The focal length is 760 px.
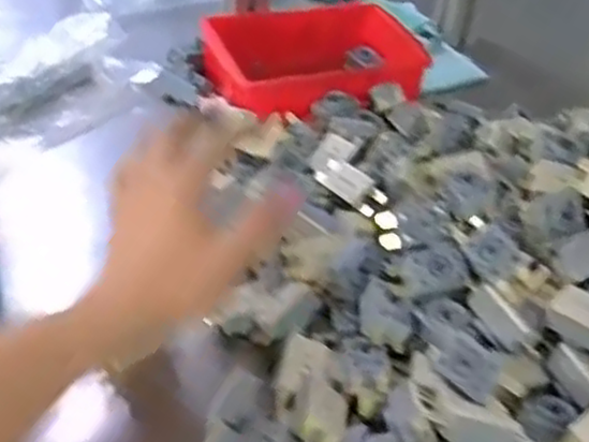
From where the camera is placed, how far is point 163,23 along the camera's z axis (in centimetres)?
92.4

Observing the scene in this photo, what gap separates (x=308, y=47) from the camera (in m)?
0.801

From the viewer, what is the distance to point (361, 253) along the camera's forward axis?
1.651 ft

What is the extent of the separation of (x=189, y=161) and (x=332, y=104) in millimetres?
266

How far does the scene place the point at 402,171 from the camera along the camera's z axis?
1.862 ft

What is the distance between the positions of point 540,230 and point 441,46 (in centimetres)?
42.5

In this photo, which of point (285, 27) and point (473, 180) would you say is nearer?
point (473, 180)

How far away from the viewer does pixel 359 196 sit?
57.8cm

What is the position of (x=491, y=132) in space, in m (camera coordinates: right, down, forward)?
(0.156, -0.070, 0.602)

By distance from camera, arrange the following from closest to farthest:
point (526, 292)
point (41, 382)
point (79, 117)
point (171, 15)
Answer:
point (41, 382) → point (526, 292) → point (79, 117) → point (171, 15)

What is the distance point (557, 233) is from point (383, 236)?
115 mm

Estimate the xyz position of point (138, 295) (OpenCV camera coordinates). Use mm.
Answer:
(-85, 41, 420)

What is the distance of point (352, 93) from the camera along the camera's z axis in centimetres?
71.4

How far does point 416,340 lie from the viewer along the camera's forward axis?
0.474m

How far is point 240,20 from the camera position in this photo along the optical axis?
76.5 centimetres

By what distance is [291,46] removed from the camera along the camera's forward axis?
79.7 centimetres

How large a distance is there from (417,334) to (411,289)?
29 millimetres

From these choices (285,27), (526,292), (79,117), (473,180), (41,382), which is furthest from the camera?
(285,27)

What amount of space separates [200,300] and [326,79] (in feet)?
1.093

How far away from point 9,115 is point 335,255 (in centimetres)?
36.0

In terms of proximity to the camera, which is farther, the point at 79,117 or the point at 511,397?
the point at 79,117

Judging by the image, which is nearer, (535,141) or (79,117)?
(535,141)

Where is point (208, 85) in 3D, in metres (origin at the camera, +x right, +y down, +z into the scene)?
(-0.084, -0.133, 0.746)
